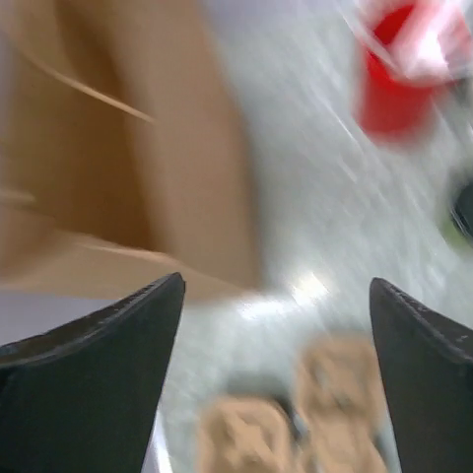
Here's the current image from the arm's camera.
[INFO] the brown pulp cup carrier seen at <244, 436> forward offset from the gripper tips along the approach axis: 1.1 inches.
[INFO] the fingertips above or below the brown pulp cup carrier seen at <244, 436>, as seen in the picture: Above.
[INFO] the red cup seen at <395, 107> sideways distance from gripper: 4.9 inches right.
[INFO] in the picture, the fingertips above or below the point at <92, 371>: Above.
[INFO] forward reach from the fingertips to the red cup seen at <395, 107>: 12.7 inches.
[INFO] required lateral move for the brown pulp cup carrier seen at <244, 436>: Left.
